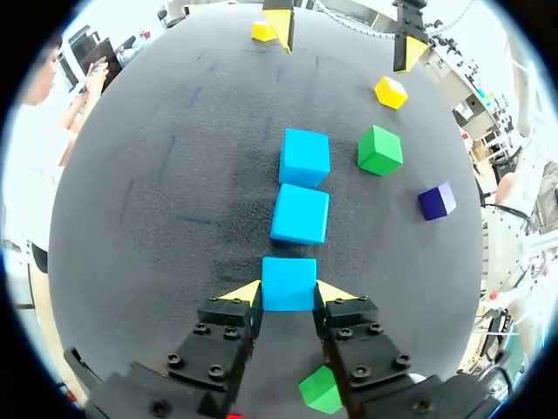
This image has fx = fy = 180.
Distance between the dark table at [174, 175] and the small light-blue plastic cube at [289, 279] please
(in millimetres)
About 118 mm, straight-line.
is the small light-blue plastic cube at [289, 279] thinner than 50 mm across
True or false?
True.
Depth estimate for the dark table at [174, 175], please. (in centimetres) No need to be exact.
The depth is 13 cm.
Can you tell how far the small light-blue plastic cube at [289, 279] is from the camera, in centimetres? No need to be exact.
9 cm or so.
